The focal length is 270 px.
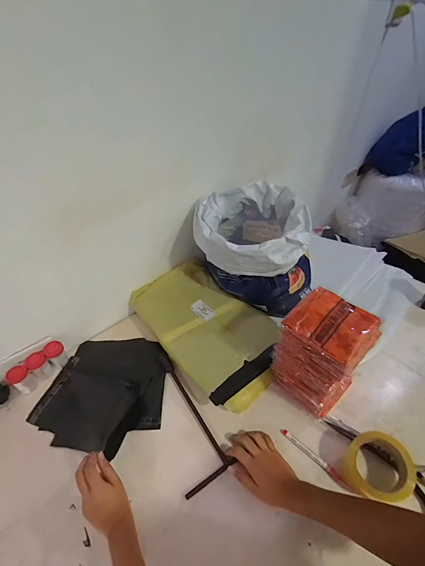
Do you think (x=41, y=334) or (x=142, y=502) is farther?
(x=41, y=334)

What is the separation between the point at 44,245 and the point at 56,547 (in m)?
0.600

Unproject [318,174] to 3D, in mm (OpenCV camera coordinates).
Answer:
(563, -575, 1445)

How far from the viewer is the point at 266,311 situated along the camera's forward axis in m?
0.768

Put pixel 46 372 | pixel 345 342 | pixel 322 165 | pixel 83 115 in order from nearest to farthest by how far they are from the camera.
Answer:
pixel 345 342 → pixel 83 115 → pixel 46 372 → pixel 322 165

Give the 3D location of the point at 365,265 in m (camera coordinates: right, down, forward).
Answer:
(0.537, -0.060, 0.962)

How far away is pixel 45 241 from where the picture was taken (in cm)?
67.6

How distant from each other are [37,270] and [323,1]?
4.725 feet

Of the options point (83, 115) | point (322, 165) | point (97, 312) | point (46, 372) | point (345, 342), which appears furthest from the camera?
point (322, 165)

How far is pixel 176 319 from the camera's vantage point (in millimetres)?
730

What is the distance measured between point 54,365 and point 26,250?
0.297 meters

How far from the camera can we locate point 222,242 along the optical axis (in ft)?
2.058

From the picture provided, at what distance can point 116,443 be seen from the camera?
0.565 metres

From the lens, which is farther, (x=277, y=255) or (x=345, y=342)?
(x=277, y=255)

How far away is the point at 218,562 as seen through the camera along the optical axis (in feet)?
1.427

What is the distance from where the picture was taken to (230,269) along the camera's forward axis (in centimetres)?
68.0

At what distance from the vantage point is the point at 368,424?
1.907 ft

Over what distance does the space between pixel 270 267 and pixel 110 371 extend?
1.548 ft

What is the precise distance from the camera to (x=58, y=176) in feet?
2.116

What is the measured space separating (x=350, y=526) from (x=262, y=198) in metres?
0.723

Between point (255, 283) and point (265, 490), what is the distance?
42.9cm

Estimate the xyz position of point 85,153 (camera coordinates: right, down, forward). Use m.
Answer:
(-0.296, -0.302, 0.636)
